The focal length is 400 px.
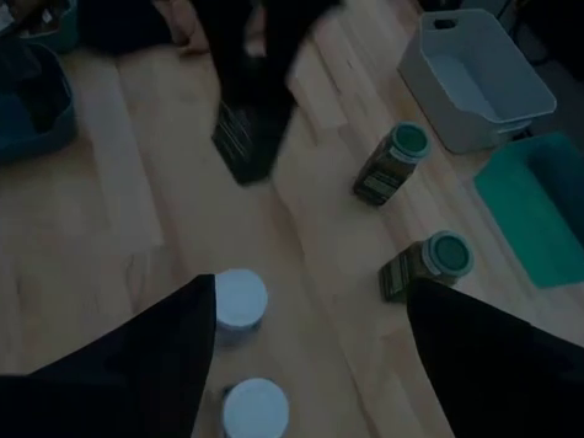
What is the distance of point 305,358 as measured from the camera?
0.398 metres

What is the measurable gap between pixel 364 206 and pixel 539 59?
2.267 m

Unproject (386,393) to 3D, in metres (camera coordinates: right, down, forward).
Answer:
(0.095, 0.176, 0.403)

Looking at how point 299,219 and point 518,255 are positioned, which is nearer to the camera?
point 299,219

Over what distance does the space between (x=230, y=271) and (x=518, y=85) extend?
20.45 inches

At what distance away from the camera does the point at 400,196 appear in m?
0.516

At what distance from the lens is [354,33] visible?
2.079ft

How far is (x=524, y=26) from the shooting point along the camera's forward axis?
2292 millimetres

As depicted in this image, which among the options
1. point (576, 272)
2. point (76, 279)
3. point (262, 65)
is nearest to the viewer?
point (262, 65)

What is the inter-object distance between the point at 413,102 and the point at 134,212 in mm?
423

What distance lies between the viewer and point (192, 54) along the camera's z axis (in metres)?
0.535

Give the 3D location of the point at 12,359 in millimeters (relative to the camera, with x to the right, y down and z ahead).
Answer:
(-242, 122, 336)

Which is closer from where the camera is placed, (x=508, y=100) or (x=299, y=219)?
(x=299, y=219)

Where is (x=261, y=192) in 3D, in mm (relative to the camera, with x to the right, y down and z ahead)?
(-36, -31, 468)

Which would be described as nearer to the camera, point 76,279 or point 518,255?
point 76,279

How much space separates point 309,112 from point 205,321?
479mm

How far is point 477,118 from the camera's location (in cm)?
51.0

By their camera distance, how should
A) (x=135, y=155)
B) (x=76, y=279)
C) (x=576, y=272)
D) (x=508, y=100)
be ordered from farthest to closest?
1. (x=508, y=100)
2. (x=576, y=272)
3. (x=135, y=155)
4. (x=76, y=279)

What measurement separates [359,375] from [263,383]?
0.526 feet

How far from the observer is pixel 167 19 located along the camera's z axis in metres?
0.515

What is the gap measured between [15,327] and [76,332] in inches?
2.06

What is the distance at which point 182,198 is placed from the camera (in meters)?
0.440

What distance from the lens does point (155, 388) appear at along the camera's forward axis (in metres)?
0.065
